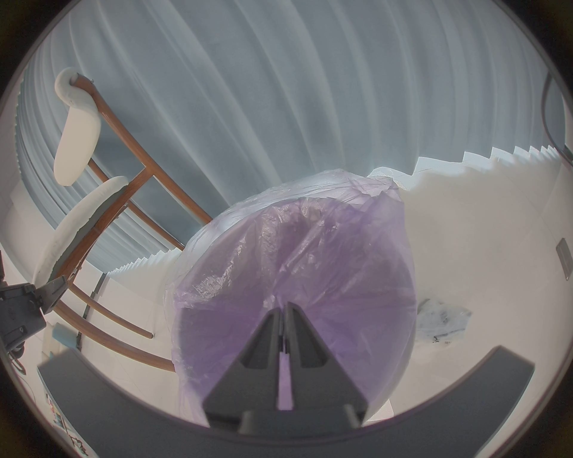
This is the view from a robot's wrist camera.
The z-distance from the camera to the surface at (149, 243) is 0.784 metres.
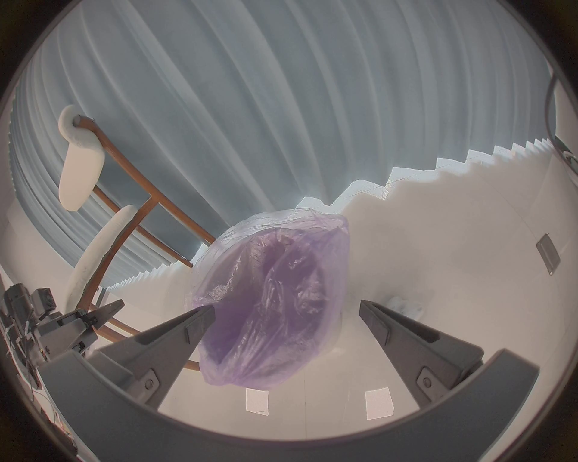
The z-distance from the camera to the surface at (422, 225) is 0.367 metres.
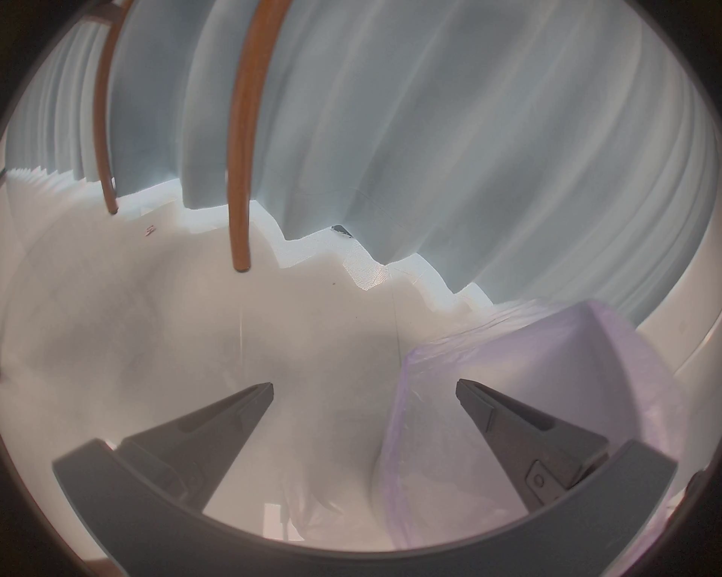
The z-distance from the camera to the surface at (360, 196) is 0.350 metres.
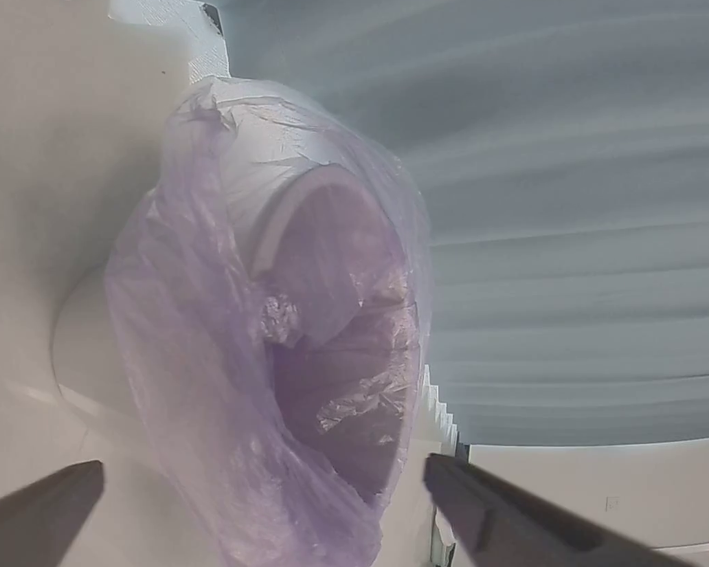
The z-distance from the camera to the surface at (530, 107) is 0.448 metres.
